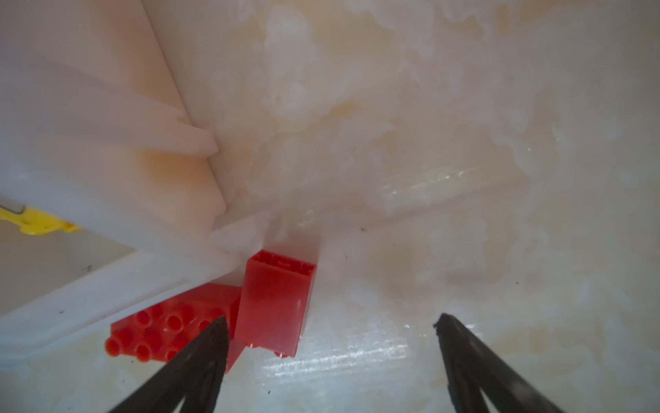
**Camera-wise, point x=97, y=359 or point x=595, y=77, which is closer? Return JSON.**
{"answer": "point x=595, y=77"}

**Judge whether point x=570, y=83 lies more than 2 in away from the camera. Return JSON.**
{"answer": true}

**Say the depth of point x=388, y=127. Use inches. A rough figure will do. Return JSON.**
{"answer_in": 4}

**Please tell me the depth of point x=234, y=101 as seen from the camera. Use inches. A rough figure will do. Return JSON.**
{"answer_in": 5}

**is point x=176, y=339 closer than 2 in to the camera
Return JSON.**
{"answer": false}

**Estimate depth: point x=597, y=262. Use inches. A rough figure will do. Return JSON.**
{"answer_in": 4}

